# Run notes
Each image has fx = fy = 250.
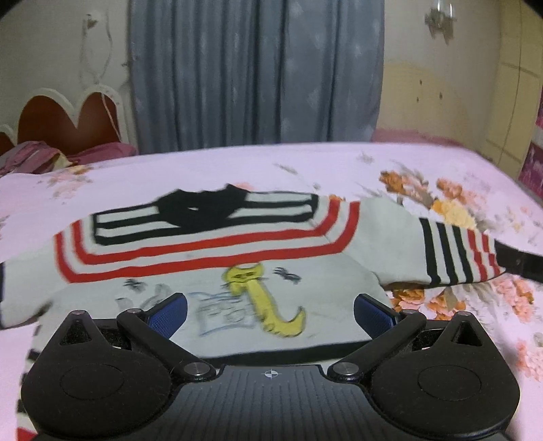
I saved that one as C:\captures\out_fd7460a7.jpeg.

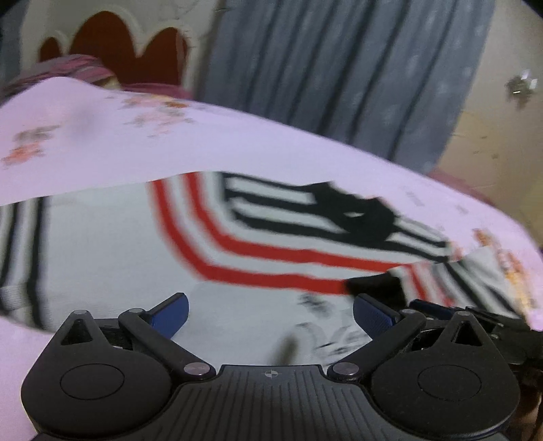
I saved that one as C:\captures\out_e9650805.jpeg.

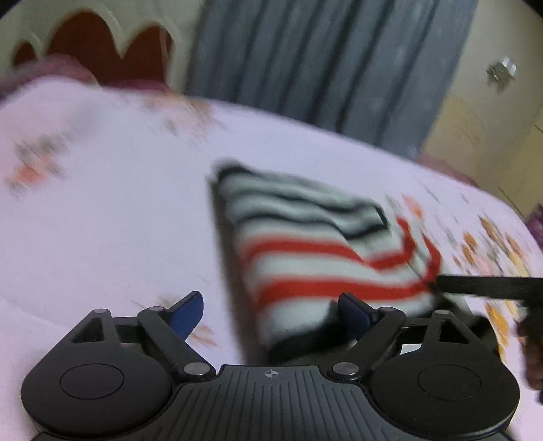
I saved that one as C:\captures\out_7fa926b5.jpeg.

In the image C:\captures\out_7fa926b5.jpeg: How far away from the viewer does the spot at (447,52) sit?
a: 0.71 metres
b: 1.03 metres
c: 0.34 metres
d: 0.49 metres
b
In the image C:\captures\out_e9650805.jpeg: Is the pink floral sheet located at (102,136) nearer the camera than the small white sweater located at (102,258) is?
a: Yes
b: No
b
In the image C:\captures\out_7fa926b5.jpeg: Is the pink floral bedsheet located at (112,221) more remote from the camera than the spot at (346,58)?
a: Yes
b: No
b
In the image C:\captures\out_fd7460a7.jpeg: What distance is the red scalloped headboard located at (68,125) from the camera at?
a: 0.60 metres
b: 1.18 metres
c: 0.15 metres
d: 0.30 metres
b
